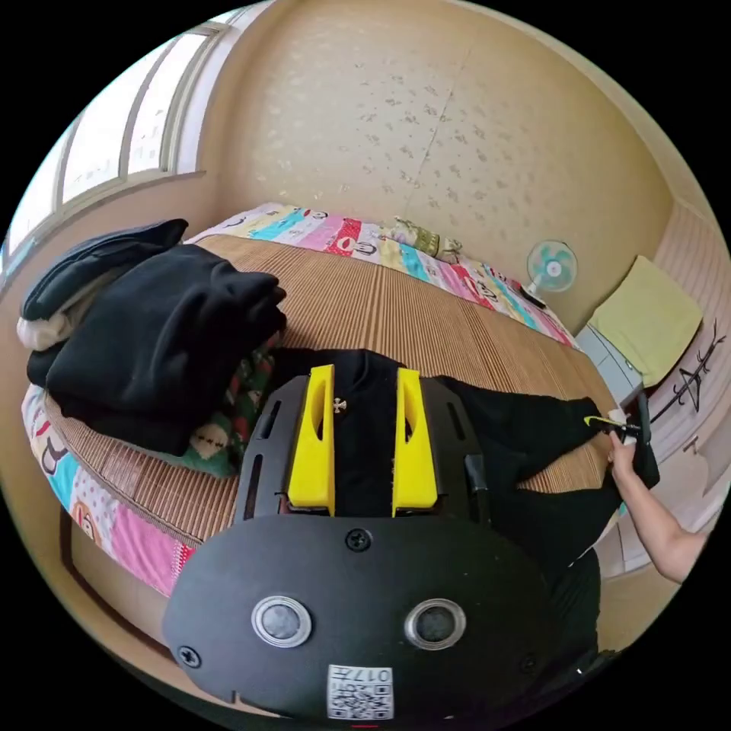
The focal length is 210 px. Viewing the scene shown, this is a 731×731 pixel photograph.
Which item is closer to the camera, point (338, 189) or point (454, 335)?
point (454, 335)

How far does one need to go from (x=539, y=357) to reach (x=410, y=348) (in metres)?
0.588

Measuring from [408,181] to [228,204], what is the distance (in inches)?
49.34

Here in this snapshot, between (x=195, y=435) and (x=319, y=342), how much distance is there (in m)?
0.274

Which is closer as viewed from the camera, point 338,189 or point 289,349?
point 289,349

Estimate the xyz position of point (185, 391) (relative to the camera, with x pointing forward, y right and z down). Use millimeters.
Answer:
(130, -138, 14)

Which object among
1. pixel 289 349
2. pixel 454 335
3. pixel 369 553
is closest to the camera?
pixel 369 553

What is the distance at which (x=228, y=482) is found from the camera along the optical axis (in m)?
0.203

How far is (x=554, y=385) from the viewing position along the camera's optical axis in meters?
0.563

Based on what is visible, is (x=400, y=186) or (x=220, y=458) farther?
(x=400, y=186)

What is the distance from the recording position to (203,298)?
170 millimetres

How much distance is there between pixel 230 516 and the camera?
0.576 ft

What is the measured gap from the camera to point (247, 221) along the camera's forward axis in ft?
2.598

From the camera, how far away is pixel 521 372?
55.0cm

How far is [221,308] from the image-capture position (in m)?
0.179

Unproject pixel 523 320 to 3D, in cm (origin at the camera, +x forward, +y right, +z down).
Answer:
(86.9, 76.2, -25.5)

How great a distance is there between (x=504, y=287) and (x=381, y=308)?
1.126 meters

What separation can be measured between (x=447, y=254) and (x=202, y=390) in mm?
1348

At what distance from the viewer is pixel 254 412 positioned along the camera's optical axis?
241 mm

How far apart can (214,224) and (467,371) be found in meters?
1.775

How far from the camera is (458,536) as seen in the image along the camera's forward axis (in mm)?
45

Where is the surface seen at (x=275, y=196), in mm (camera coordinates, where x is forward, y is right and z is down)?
(1066, -609, -1173)

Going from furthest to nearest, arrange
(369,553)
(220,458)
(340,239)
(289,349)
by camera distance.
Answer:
(340,239) > (289,349) > (220,458) > (369,553)
